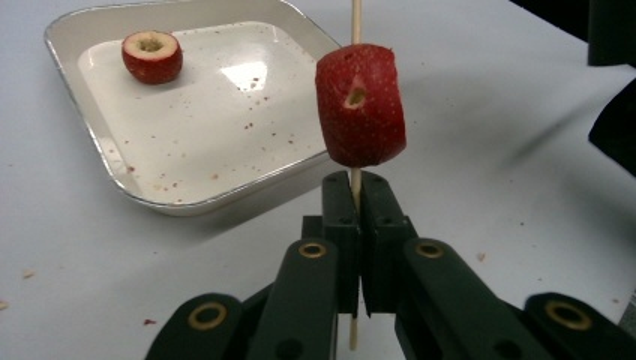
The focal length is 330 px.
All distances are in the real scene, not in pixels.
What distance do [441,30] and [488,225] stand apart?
0.218 metres

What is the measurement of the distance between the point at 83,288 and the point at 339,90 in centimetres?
11.2

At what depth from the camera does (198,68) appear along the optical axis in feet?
0.637

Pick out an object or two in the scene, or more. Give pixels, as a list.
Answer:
- wooden skewer (357, 18)

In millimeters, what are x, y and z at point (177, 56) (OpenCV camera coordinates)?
(-75, -66, 173)

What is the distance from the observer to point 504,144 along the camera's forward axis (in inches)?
8.52

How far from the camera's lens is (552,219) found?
0.182 m

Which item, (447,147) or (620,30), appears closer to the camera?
(620,30)

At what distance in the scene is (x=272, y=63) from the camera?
0.698 feet

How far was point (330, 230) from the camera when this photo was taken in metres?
0.077

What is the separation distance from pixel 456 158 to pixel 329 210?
0.143 m

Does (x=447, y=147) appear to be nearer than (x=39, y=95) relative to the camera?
No

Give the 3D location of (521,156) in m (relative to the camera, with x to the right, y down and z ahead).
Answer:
(0.133, -0.015, 0.212)

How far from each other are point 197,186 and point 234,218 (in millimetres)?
22

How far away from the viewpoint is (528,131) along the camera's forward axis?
0.232 meters

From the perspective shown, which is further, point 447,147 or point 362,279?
point 447,147

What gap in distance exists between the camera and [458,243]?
0.519 feet

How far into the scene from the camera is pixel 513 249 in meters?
0.163
